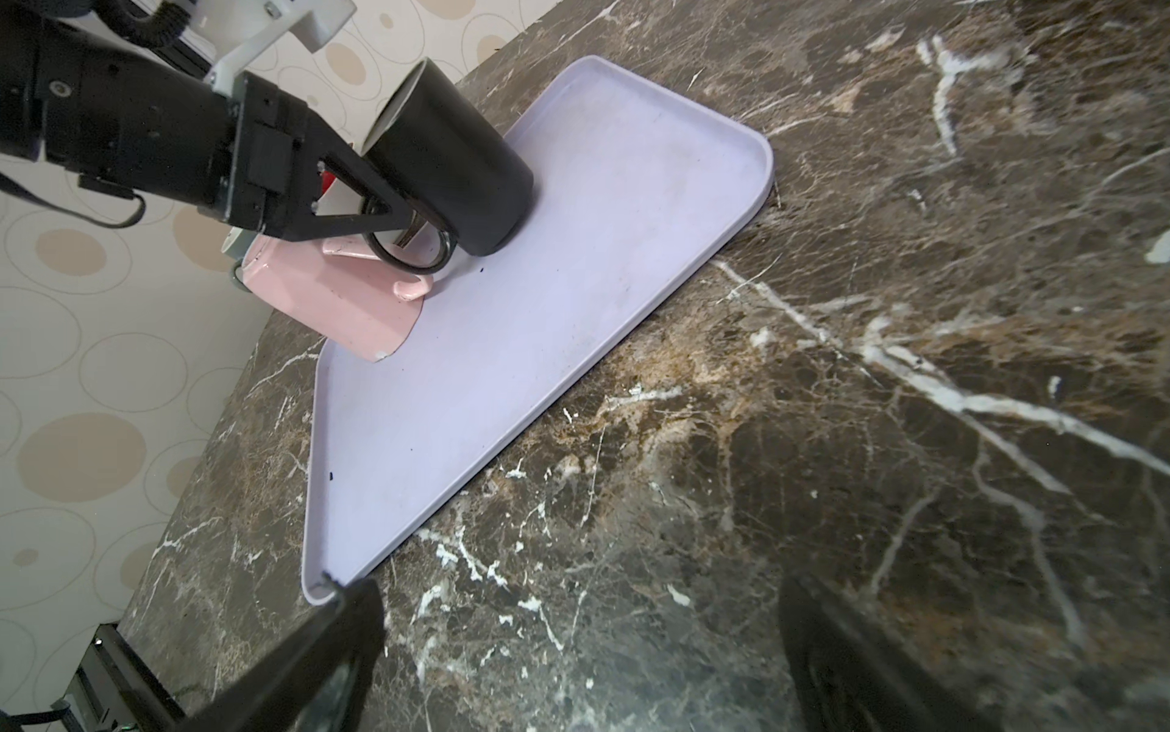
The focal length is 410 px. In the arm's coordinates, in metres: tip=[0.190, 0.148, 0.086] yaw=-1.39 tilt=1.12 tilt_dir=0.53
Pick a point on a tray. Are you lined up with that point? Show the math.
Tray: at (652, 174)
Going straight down, the gripper lands at: (704, 606)
Error right in the picture ~ 0.004 m
Error up in the picture ~ 0.223 m
Picture right, in the arm's axes = (cos(yaw), sin(yaw)) = (cos(-1.39), sin(-1.39)) = (0.180, -0.984)
Picture up, in the arm's axes = (-sin(yaw), cos(yaw)) = (0.984, 0.180)
Move = error right * picture right + error up * picture up = 0.004 * (0.180, -0.984) + 0.223 * (0.984, 0.180) = (0.220, 0.036) m
Goal = tip + move = (0.190, 0.148) + (0.220, 0.036) = (0.410, 0.184) m
Length of the move = sqrt(0.220**2 + 0.036**2) = 0.223 m
Lined up (within 0.02 m)? 0.223 >= 0.02, so no
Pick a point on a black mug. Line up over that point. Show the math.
Black mug: at (432, 146)
Going straight down, the gripper lands at: (704, 606)
Error right in the picture ~ -0.111 m
Error up in the picture ~ 0.247 m
Picture right, in the arm's axes = (cos(yaw), sin(yaw)) = (cos(-1.39), sin(-1.39)) = (0.180, -0.984)
Picture up, in the arm's axes = (-sin(yaw), cos(yaw)) = (0.984, 0.180)
Move = error right * picture right + error up * picture up = -0.111 * (0.180, -0.984) + 0.247 * (0.984, 0.180) = (0.223, 0.154) m
Goal = tip + move = (0.190, 0.148) + (0.223, 0.154) = (0.413, 0.302) m
Length of the move = sqrt(0.223**2 + 0.154**2) = 0.271 m
Lined up already (within 0.02 m)? 0.271 >= 0.02, so no
